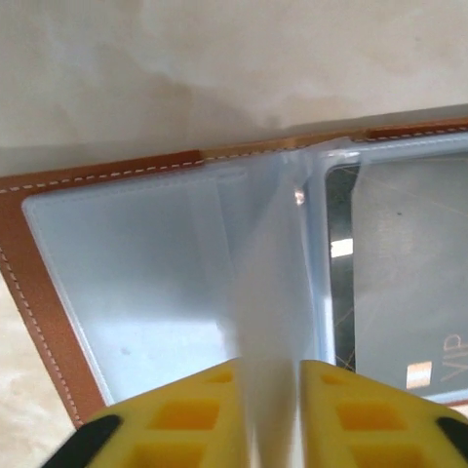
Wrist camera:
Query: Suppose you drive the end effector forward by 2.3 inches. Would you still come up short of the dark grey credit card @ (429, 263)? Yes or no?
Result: no
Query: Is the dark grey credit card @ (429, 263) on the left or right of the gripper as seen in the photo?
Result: right
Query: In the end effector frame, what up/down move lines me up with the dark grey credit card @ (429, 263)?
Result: 0.7 inches up
